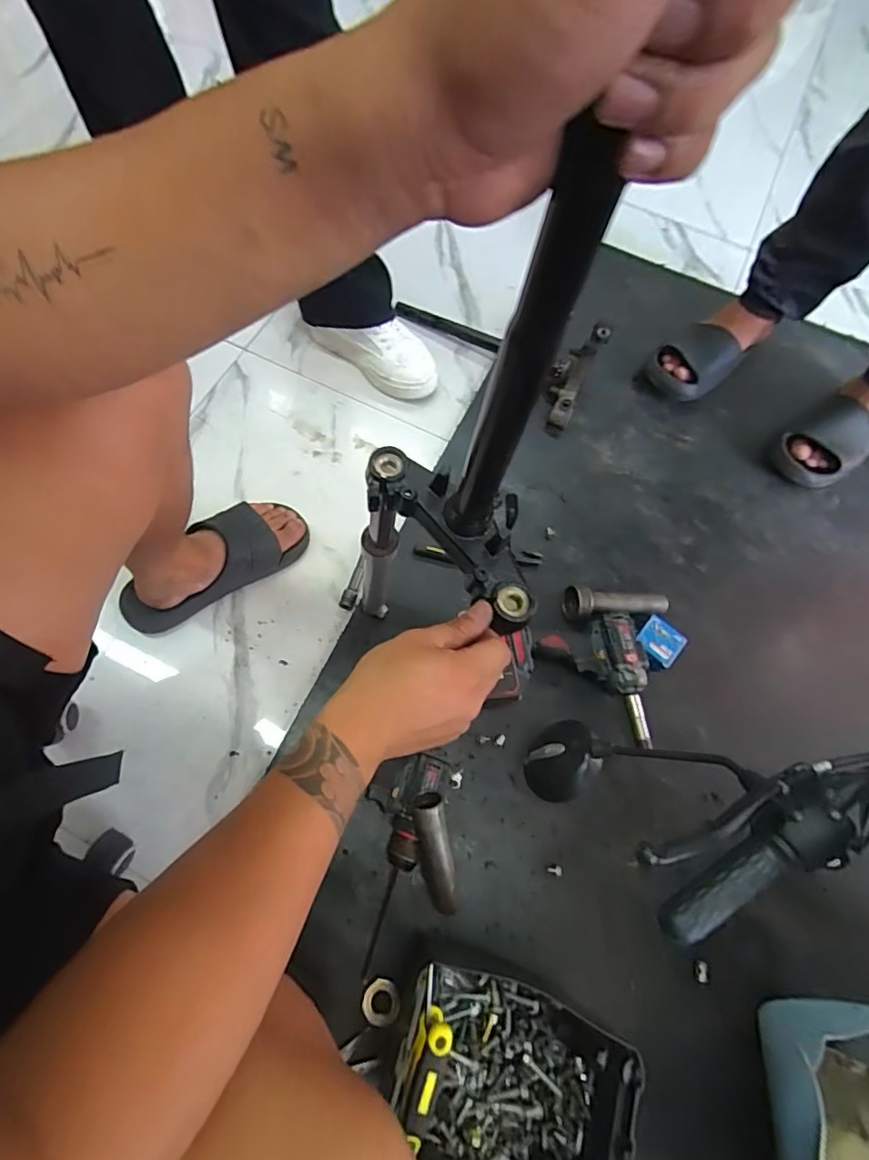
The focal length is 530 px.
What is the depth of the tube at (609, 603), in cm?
81.0
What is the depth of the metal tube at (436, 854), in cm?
63.4
